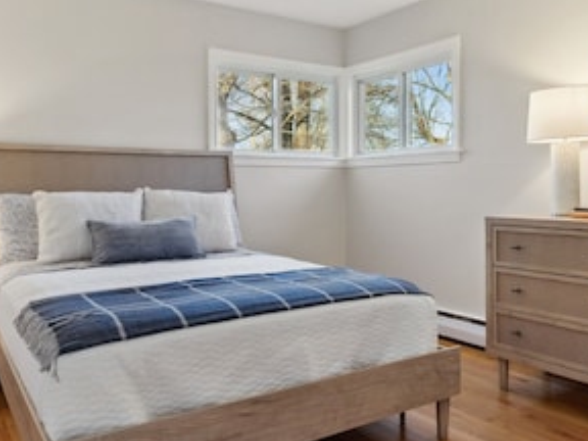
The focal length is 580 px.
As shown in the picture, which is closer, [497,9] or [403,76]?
[497,9]

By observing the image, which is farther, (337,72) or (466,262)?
(337,72)

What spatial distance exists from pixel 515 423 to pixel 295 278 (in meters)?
1.23

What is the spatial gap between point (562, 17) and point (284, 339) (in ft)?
8.32

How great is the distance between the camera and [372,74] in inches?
185

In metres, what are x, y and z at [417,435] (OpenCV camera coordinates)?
(0.55, 0.94, 2.58)

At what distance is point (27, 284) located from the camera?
2.60 meters

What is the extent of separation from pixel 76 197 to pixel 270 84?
1.96 metres

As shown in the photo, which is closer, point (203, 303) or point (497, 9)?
point (203, 303)

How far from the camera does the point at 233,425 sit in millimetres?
1947

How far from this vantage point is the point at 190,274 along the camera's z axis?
276 cm

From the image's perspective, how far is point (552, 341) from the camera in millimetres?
2814

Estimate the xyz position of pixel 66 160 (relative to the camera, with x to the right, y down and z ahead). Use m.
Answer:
(-1.45, -0.39, 3.74)

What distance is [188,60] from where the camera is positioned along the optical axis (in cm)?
419

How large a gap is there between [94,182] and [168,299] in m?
1.93

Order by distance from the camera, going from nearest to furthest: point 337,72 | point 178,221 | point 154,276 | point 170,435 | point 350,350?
point 170,435 < point 350,350 < point 154,276 < point 178,221 < point 337,72

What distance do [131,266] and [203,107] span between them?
163 cm

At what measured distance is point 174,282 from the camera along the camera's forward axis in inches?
98.9

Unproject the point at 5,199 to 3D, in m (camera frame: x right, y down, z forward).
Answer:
(-1.65, -0.13, 3.39)

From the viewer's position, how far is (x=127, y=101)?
398cm

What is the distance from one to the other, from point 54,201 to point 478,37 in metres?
2.84

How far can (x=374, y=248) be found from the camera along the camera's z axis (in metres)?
4.71

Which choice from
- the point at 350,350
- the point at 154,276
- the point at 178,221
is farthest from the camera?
the point at 178,221
